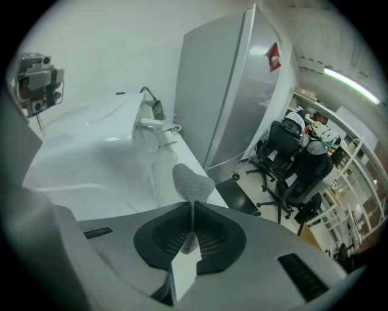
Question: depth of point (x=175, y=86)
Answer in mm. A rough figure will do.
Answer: Looks like 811 mm.

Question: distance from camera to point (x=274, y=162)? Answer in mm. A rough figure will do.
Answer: Around 1365 mm.

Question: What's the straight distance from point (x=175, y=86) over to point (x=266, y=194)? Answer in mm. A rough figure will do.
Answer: Around 2490 mm, point to point.

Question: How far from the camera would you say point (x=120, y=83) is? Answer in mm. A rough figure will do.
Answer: Its depth is about 578 mm.

